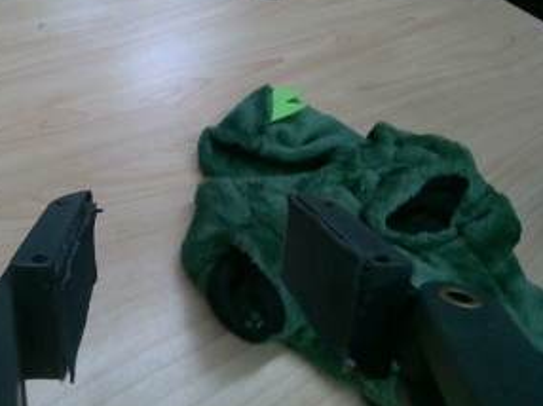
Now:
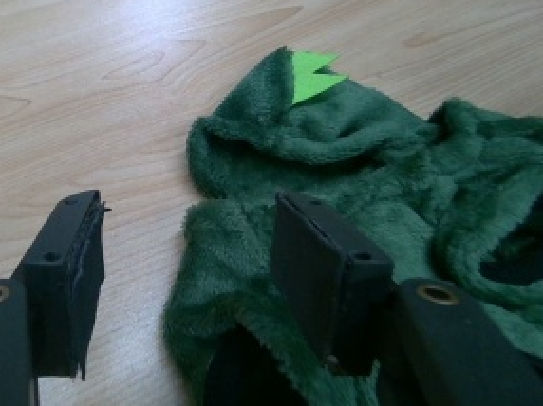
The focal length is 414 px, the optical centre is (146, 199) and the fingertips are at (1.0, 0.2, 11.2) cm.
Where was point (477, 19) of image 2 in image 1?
[414, 74]
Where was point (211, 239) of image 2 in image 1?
[213, 200]
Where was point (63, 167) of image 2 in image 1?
[111, 158]
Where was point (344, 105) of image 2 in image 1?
[306, 123]
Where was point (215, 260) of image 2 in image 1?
[216, 214]
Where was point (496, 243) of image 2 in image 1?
[396, 208]
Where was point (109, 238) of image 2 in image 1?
[141, 205]
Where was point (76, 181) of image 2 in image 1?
[121, 167]
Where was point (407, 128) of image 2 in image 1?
[350, 141]
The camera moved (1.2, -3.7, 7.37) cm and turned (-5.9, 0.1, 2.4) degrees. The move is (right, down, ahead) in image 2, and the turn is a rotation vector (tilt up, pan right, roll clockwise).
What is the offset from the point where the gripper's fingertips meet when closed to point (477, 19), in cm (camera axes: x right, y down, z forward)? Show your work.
Match in image 1: (414, 74)
Lens distortion: small
With the camera's turn undone = (414, 74) rotated by (5.9, -0.1, -2.4) degrees = (417, 14)
Disparity in x = 417 - 477 = -60 px
Pixels from centre = 417 - 146 = 271 px
Depth = (focal length · move right - pixels from centre · move ahead) / disparity = (414 · 1.2 - 271 · 7.37) / (-60) = (496.8 - 1997.27) / (-60) = -1500.47 / (-60) = 25.0 cm
Right of the camera ≈ 20.2 cm
Down from the camera ≈ -11.0 cm
Offset = (right, down, depth) - fingertips = (20.2, -11.0, 25.0) - (1.0, 0.2, 11.2) = (19.2, -11.2, 13.8) cm
Between the fingers? no
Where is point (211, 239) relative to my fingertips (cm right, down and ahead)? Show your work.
Match in image 1: (213, 200)
Lens distortion: small
With the camera's turn undone = (213, 200) rotated by (5.9, -0.1, -2.4) degrees = (212, 154)
Disparity in y = 154 - 239 = -85 px
Pixels from centre = 154 - 199 = -45 px
Depth = (focal length · move down - pixels from centre · move ahead) / disparity = (414 · (-3.7) - (-45) · 7.37) / (-85) = (-1531.8 - (-331.65)) / (-85) = -1200.15 / (-85) = 14.1 cm
Right of the camera = (x - centre x) · depth / focal length = (211 - 146) · 14.1 / 414 = 2.2 cm
Down from the camera = (y - centre y) · depth / focal length = (239 - 199) · 14.1 / 414 = 1.4 cm
Offset = (right, down, depth) - fingertips = (2.2, 1.4, 14.1) - (1.0, 0.2, 11.2) = (1.2, 1.2, 2.9) cm
Between the fingers? no
